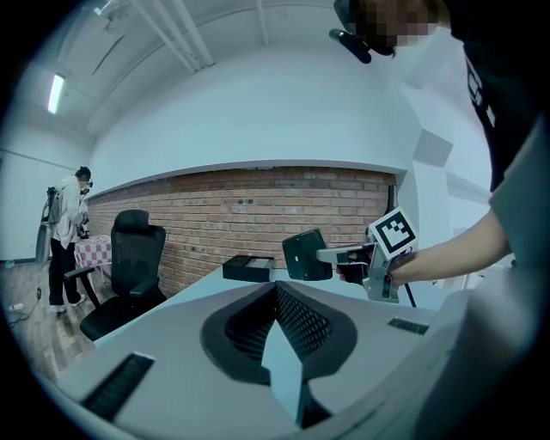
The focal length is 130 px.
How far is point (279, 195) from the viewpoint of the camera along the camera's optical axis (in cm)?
82.7

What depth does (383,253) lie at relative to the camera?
16.6 cm

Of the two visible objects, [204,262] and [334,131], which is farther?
[204,262]

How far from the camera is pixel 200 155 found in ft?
2.470

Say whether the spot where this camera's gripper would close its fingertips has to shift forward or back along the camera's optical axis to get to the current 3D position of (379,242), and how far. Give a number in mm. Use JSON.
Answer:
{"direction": "forward", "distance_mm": 60}

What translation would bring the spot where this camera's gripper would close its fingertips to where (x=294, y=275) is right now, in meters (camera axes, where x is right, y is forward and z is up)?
(0.045, 0.231, -0.106)

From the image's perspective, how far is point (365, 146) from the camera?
0.646m

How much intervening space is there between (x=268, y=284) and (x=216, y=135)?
3.189 feet

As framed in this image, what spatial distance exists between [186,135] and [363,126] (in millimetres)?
1257

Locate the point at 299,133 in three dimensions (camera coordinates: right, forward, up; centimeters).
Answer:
(14.4, 68.9, 50.7)

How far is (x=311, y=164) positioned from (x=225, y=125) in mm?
640

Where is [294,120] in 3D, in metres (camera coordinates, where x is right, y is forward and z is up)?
(0.118, 0.695, 0.610)

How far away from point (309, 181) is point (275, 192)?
23.5 centimetres

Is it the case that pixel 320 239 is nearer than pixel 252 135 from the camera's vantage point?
Yes

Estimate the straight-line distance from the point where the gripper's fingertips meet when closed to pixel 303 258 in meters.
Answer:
0.201

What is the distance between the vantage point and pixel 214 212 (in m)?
0.871

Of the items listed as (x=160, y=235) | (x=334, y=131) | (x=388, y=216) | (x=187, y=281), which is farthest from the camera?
(x=187, y=281)

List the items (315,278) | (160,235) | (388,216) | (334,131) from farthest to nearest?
(160,235), (334,131), (315,278), (388,216)

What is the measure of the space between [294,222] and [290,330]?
74.0cm

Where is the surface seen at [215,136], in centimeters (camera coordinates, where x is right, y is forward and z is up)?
(-40.7, 74.7, 55.6)

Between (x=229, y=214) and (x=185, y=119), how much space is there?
0.913m

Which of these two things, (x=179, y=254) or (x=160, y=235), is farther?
(x=179, y=254)

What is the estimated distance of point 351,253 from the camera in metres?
0.214

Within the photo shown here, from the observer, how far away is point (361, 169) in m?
0.765

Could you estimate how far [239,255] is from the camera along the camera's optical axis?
805 mm

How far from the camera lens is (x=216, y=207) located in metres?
0.871

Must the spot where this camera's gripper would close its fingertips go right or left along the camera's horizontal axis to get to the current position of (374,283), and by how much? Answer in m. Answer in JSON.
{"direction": "right", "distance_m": 0.167}
